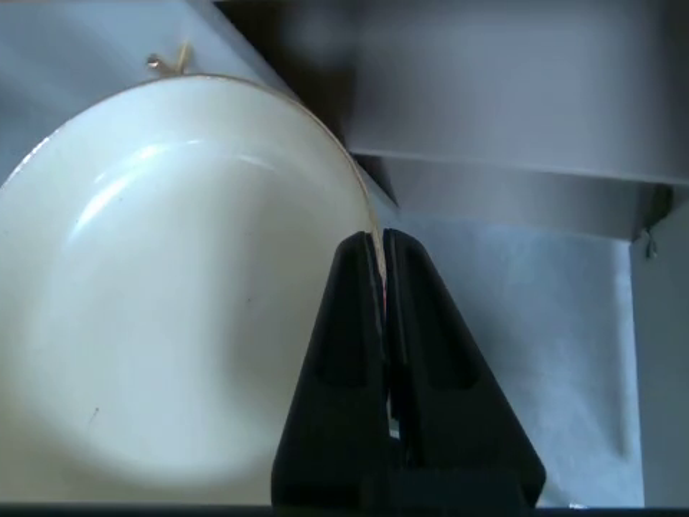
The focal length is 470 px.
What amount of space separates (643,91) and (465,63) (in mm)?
188

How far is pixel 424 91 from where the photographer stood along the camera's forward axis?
0.553 metres

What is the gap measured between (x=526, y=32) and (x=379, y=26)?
174 mm

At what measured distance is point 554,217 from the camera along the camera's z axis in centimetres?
73.7

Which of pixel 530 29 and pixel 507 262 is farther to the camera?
pixel 507 262

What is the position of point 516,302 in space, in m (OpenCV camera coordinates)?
(0.325, 0.082, 0.886)

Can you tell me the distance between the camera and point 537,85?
0.513 m

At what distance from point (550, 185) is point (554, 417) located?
1.363 ft

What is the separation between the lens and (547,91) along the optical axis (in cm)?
50.9

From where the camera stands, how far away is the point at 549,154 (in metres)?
0.498

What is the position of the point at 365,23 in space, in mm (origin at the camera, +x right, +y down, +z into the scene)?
(26, -296, 586)

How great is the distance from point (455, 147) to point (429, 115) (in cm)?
5.1

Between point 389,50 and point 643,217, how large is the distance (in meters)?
0.445

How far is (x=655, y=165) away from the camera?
462 mm

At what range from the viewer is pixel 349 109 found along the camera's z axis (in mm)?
582

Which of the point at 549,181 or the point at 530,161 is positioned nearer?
the point at 530,161

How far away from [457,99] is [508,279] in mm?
459

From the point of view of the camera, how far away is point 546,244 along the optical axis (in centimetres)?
87.2

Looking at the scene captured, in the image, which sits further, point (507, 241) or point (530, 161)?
point (507, 241)

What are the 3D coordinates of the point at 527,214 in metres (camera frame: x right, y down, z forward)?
(0.294, -0.071, 0.750)

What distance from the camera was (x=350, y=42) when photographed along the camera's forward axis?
58.9 cm
